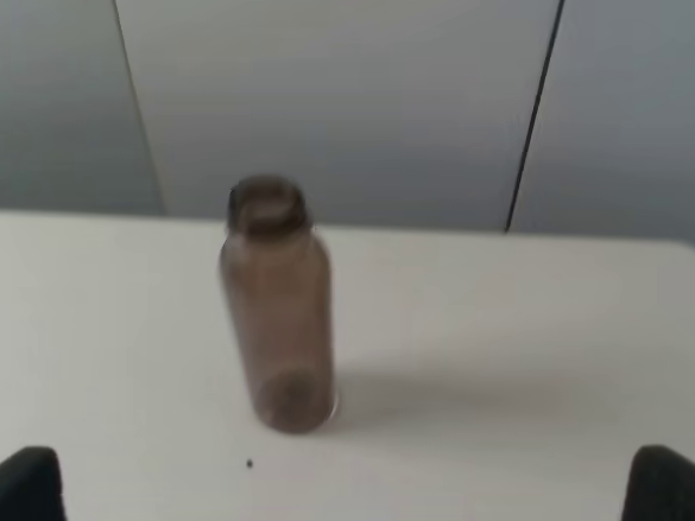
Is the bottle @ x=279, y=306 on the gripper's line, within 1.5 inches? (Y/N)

N

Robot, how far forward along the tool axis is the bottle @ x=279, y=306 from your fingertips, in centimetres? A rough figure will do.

27 centimetres

